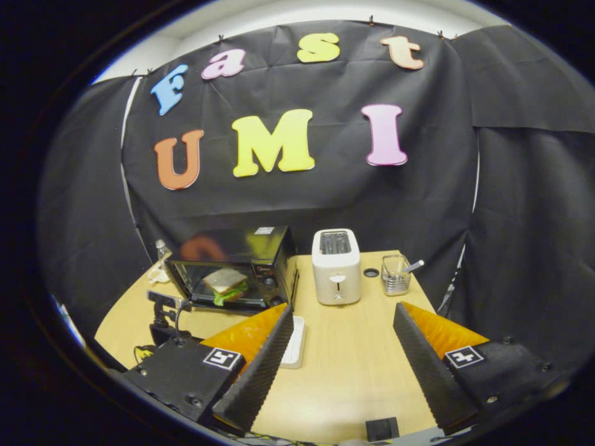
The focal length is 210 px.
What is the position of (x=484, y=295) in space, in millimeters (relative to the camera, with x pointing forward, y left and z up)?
(569, -816, -376)

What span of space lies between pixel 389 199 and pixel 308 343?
676 millimetres

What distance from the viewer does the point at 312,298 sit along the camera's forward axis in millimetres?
565

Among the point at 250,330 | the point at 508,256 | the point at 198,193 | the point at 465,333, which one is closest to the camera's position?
the point at 465,333

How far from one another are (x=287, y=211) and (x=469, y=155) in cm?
87.1

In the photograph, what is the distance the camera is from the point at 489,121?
43.6 cm

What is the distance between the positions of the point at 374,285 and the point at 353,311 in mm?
135

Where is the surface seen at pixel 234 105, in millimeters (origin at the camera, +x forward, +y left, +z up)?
(749, 315, 588)

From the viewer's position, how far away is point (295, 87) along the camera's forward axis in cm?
69.1

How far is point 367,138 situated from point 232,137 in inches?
22.66

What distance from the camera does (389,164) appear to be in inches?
28.63

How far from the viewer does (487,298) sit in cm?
54.9

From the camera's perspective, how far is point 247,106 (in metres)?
0.747

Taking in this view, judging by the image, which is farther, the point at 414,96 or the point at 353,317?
the point at 414,96

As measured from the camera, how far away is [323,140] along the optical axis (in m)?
0.756

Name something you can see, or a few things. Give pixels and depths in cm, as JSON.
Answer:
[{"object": "sandwich", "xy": [225, 284], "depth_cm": 54.3}]

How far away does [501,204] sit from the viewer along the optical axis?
493mm

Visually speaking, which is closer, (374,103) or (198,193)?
(374,103)
